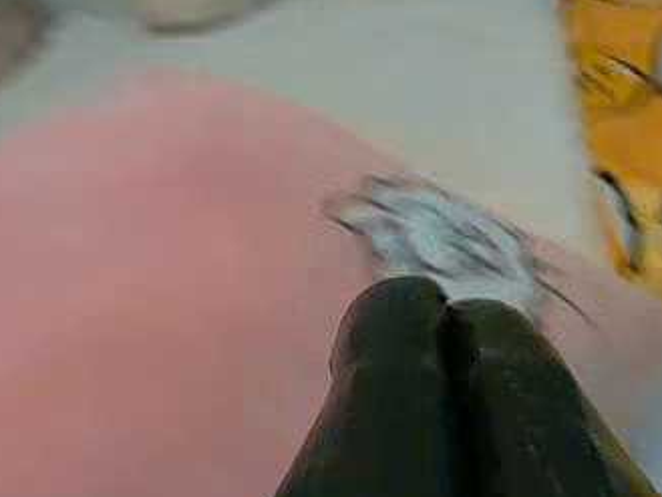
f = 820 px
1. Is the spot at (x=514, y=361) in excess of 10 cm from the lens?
No
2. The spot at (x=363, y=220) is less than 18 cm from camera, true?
No
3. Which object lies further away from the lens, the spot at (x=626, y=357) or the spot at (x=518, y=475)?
The more distant is the spot at (x=626, y=357).
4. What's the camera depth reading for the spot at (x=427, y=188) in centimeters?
Approximately 29 cm.
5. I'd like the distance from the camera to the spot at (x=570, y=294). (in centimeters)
The camera is 29 cm from the spot at (x=570, y=294).
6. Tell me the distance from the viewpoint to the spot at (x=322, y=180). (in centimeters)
That's 29 cm.
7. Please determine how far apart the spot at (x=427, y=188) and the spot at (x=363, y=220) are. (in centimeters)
Roughly 4 cm in a straight line.
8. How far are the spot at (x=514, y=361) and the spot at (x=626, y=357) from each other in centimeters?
approx 25 cm
